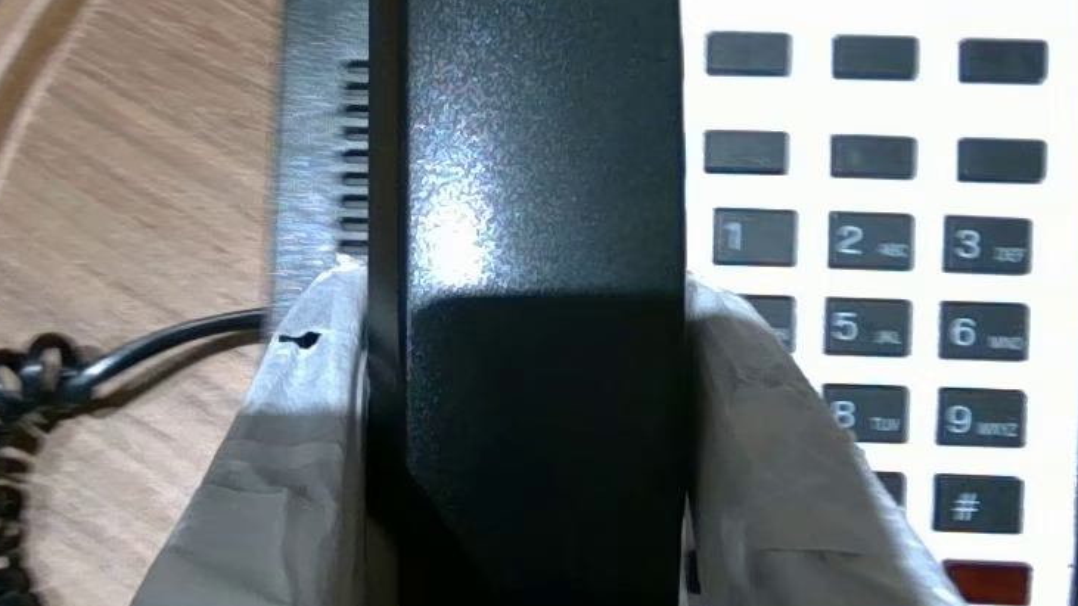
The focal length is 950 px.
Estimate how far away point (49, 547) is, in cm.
21.0
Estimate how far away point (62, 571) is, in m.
0.208
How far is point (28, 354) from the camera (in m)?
0.202
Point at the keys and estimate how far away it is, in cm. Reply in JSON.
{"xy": [872, 244], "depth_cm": 16.6}
